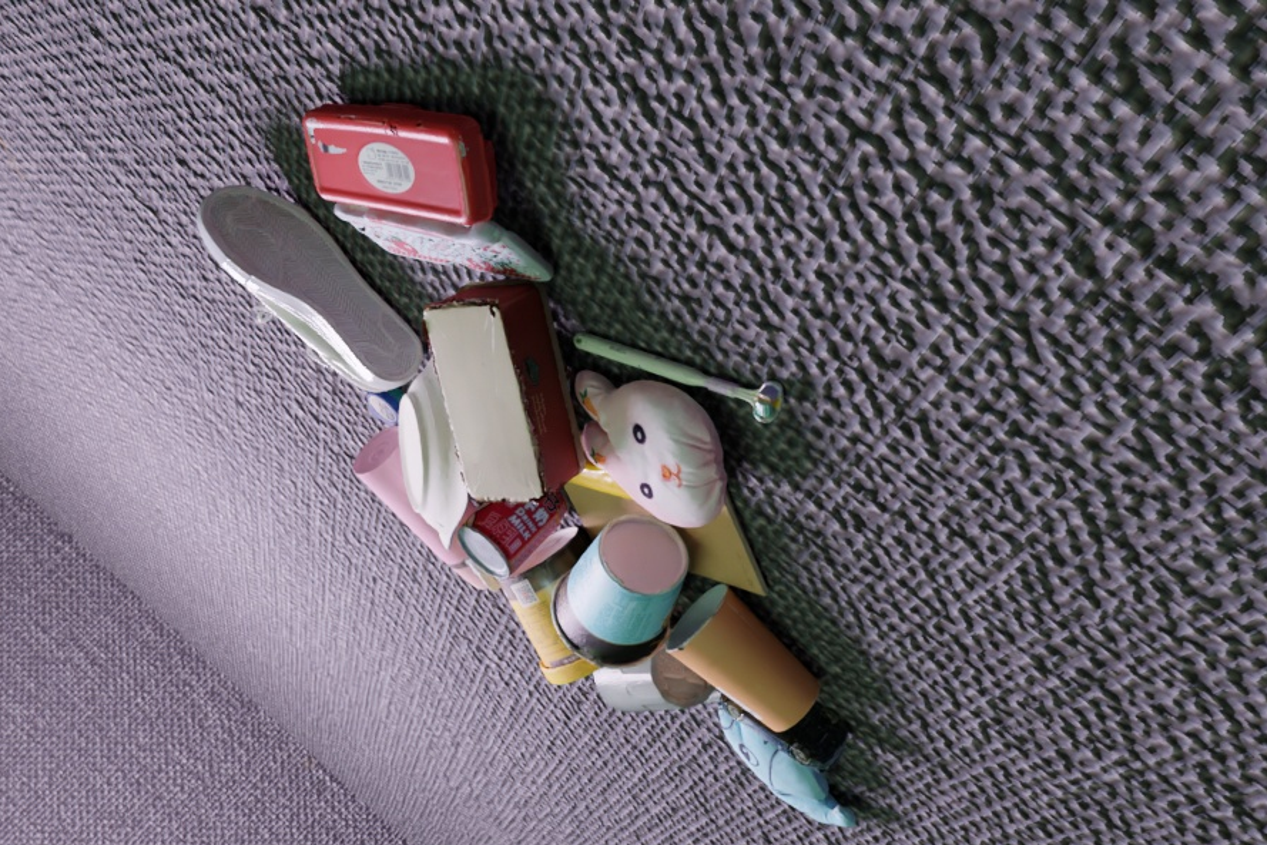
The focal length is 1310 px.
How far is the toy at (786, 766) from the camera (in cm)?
125.5
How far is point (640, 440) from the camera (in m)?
0.982
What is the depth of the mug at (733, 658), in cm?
113.5
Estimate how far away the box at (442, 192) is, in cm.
99.1
